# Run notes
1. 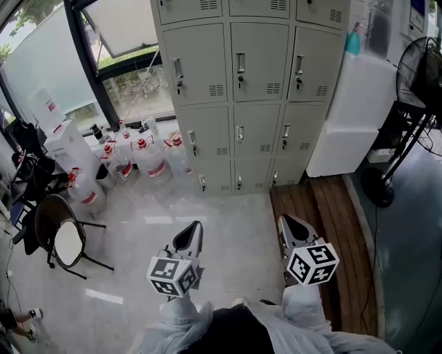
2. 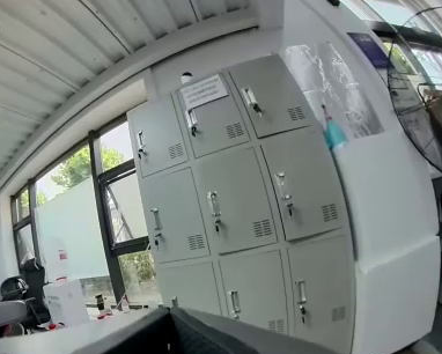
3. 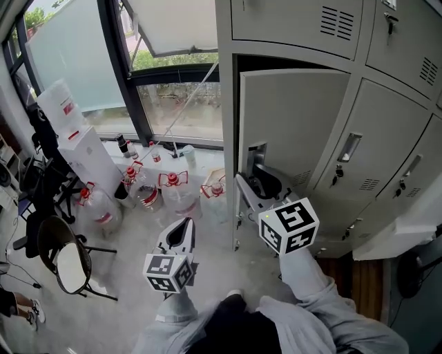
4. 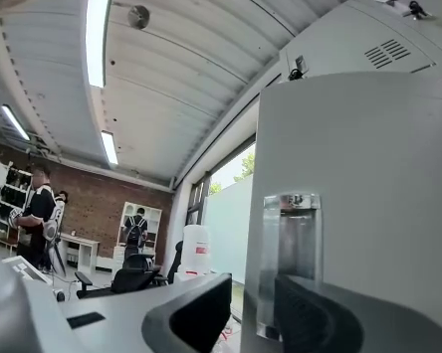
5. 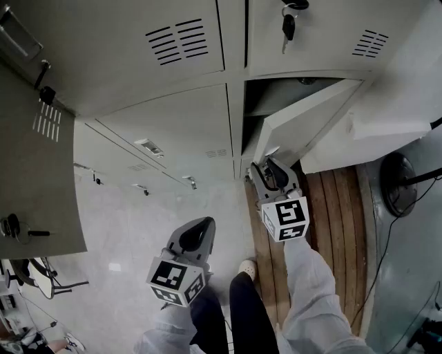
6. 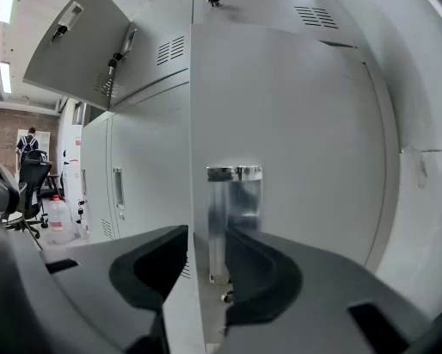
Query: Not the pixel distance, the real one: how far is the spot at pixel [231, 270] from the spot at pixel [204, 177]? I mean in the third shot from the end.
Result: Roughly 2.12 metres.
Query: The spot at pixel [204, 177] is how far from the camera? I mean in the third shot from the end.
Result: It's about 3.33 metres away.
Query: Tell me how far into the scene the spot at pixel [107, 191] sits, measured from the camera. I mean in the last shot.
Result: About 0.29 metres.
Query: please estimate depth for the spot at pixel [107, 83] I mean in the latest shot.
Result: Approximately 0.24 metres.
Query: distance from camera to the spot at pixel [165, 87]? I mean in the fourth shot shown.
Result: Close to 1.86 metres.
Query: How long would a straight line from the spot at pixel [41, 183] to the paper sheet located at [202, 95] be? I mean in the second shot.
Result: approx 3.05 metres
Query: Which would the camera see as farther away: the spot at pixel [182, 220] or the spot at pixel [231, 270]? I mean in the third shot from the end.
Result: The spot at pixel [182, 220] is the more distant one.
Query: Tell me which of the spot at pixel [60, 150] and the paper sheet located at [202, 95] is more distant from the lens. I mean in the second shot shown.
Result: The spot at pixel [60, 150] is more distant.
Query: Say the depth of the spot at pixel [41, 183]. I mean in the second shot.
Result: 1.98 metres.
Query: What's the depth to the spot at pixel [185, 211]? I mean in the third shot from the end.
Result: Estimated at 3.68 metres.
